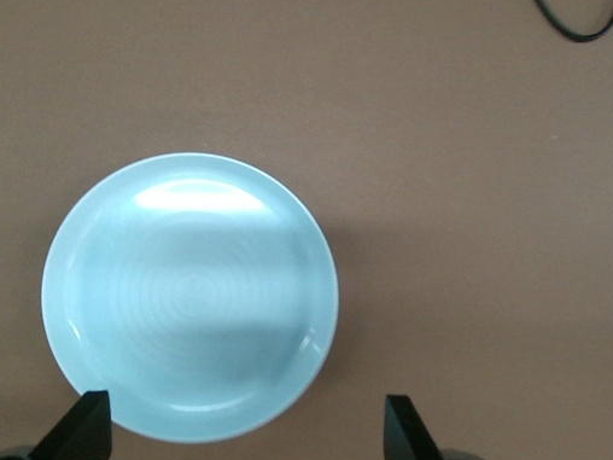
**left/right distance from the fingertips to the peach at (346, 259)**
I'd need a view that shows the peach, and this one doesn't.

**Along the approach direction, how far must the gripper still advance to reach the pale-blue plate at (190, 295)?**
roughly 14.5 cm

